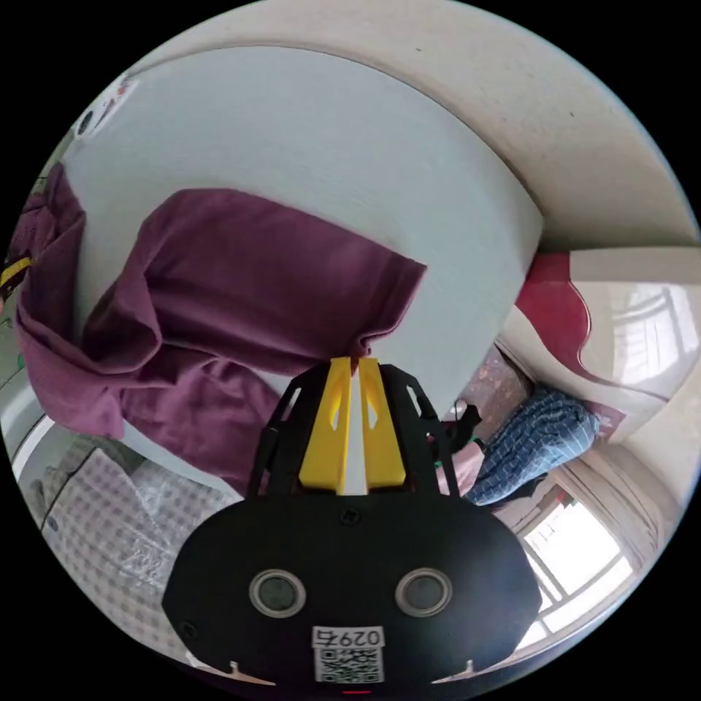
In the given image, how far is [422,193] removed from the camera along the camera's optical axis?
0.15 m

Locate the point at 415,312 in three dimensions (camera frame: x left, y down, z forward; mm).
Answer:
(-64, -43, 196)

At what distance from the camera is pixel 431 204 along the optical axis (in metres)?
0.16

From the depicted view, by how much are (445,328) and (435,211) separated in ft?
0.41

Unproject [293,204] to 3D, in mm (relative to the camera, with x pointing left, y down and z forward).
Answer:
(49, -127, 142)

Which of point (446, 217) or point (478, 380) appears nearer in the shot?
point (446, 217)

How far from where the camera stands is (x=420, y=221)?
16.4cm

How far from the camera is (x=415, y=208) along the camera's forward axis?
0.523ft

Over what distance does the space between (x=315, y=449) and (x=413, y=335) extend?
0.546 feet

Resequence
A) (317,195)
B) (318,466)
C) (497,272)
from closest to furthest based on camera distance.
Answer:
(318,466) → (317,195) → (497,272)

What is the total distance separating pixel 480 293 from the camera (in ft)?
0.67

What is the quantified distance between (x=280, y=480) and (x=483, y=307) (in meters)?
0.26

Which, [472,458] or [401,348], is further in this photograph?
[472,458]

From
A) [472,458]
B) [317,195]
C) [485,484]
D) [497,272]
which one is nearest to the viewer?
[317,195]

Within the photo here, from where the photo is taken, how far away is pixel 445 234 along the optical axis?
17.2 cm

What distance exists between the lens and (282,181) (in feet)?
0.43

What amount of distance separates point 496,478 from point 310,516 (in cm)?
90.4

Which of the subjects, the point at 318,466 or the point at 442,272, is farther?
the point at 442,272

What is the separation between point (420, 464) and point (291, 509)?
4.3 cm

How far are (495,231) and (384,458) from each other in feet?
0.88

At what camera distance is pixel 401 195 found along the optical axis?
6.01 inches

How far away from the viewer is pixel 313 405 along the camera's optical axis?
0.09 metres

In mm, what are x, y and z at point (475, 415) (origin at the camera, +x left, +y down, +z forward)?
(-371, 177, 525)
